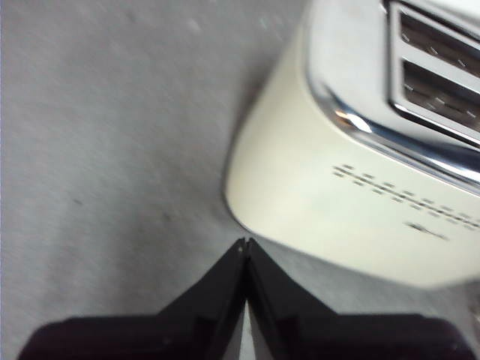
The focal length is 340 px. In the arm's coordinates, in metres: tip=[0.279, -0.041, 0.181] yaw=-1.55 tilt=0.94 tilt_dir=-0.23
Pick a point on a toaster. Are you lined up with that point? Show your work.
Toaster: pixel (354, 170)
Spot straight below the gripper: (178, 318)
Offset right in the image ≈ 0.069 m
Offset up in the image ≈ 0.058 m
Image right, in the arm's axes = (cos(yaw), sin(yaw)) = (cos(-1.55), sin(-1.55)) = (0.021, -1.000)
Image up, in the arm's axes = (-sin(yaw), cos(yaw)) = (1.000, 0.021)
Move = offset right * image right + offset up * image up = 0.069 * (0.021, -1.000) + 0.058 * (1.000, 0.021) = (0.059, -0.068) m
Goal = tip + move = (0.279, -0.041) + (0.059, -0.068) = (0.338, -0.109) m
Distance to move = sqrt(0.059^2 + (-0.068)^2) = 0.090 m
Lined up (within 0.02 m)? 0.090 >= 0.02, so no
